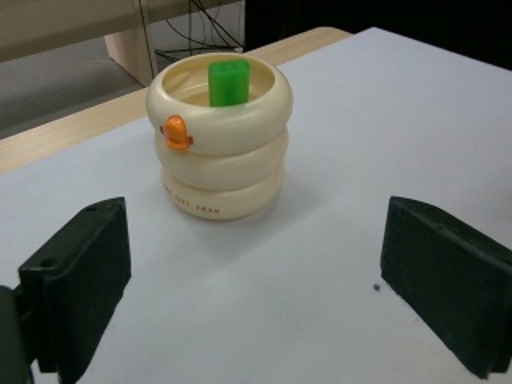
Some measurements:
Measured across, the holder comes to ten centimetres.
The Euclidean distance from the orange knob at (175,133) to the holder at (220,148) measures three centimetres.
